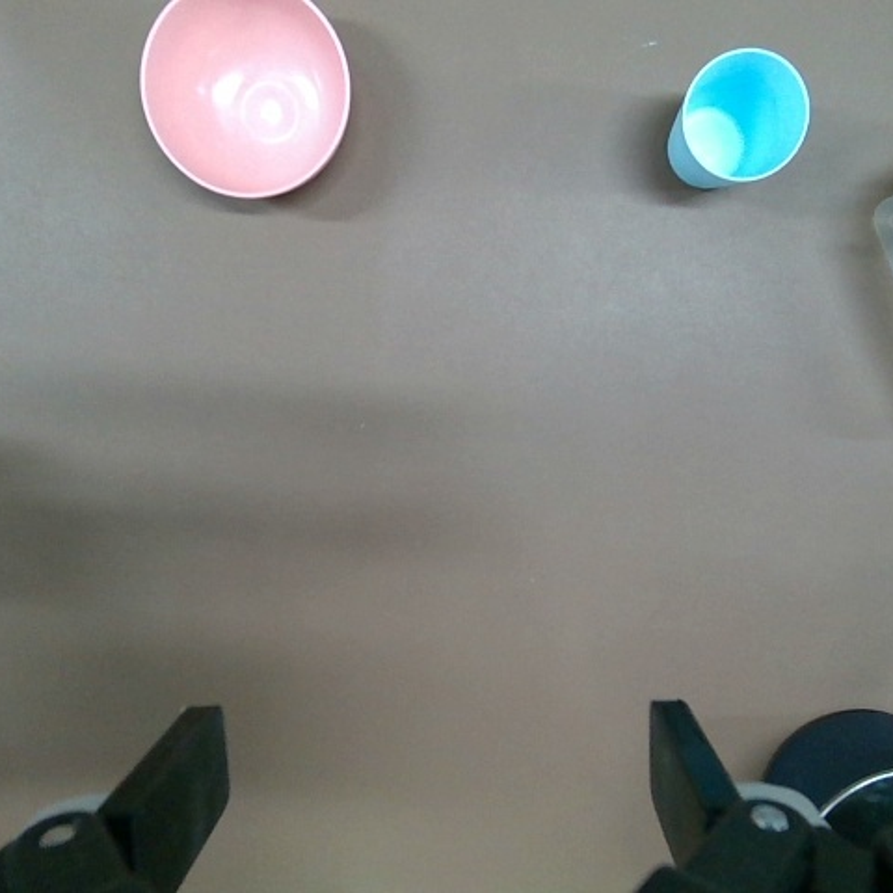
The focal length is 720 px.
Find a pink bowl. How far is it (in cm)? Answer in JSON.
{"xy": [246, 82], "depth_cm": 49.0}
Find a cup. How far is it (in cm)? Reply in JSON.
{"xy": [741, 121], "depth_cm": 50.0}
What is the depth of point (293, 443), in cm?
55.2
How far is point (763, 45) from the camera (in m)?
0.502
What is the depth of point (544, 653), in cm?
58.2
